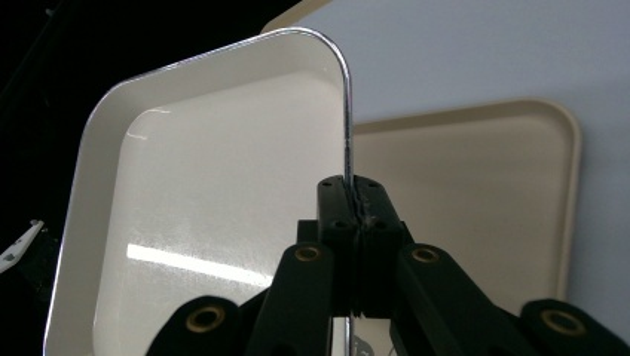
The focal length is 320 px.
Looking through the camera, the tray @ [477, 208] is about 8 in away.
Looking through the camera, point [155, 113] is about 9 in away.
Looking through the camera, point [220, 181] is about 8 in away.
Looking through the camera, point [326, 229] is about 3 in away.
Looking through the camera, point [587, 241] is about 6 in away.
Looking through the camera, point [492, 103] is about 8 in away.
